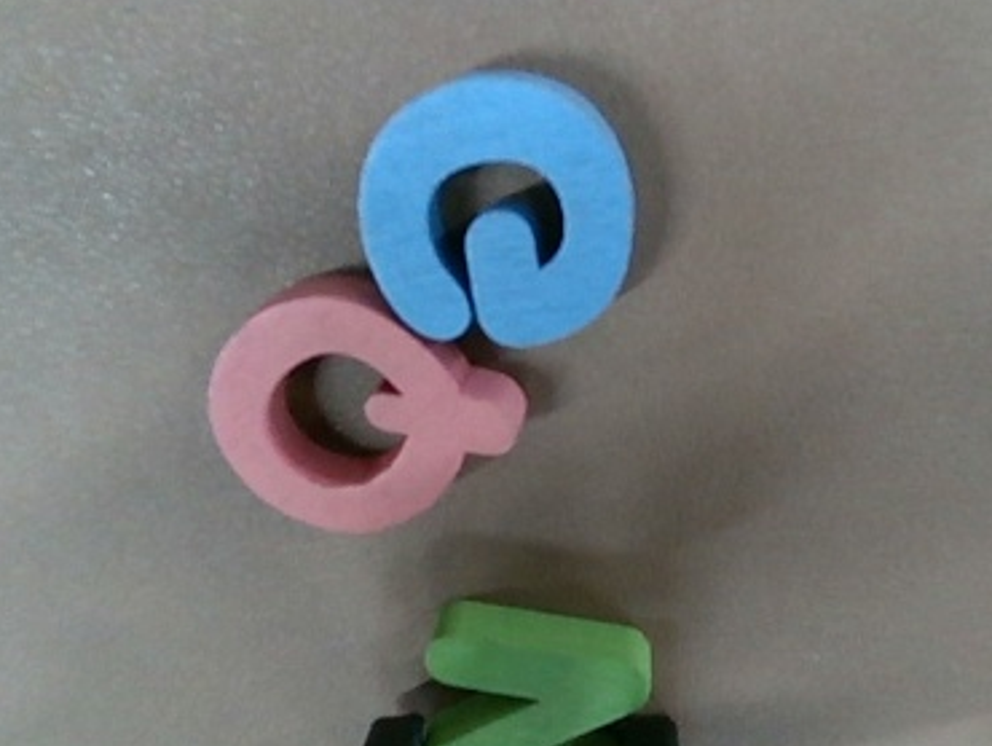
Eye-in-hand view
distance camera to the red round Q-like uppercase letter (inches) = 5.0
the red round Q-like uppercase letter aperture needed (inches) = 1.3
